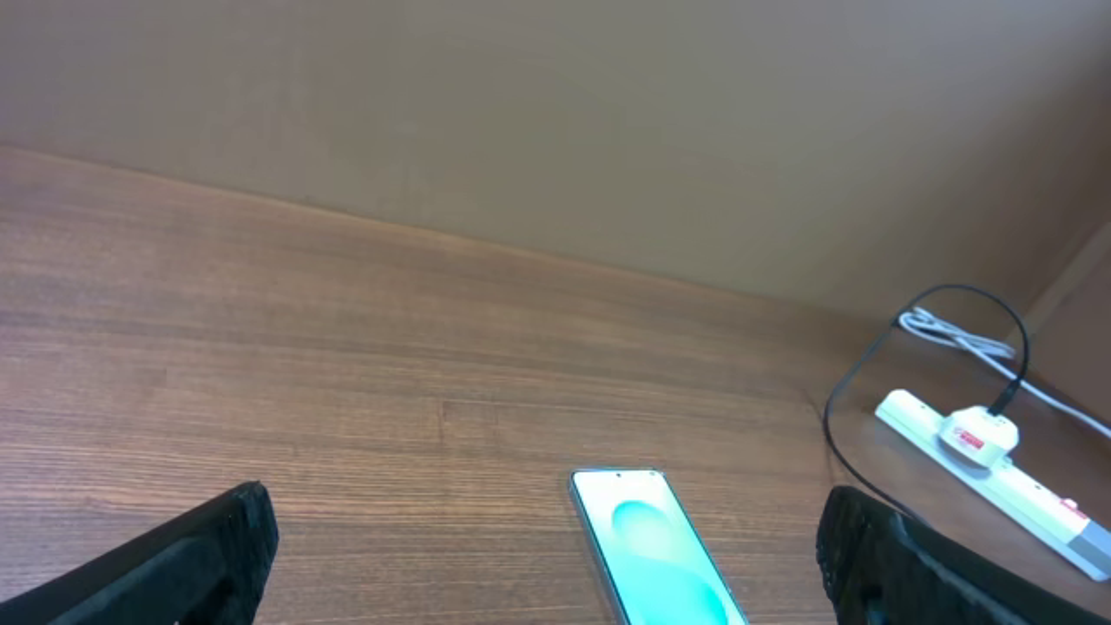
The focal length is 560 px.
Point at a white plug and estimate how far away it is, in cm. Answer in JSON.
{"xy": [978, 433], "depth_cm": 49.4}
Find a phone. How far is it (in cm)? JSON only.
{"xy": [669, 589], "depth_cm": 30.2}
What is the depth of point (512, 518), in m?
0.320
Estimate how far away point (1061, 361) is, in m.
0.862
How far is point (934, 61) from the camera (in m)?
0.636
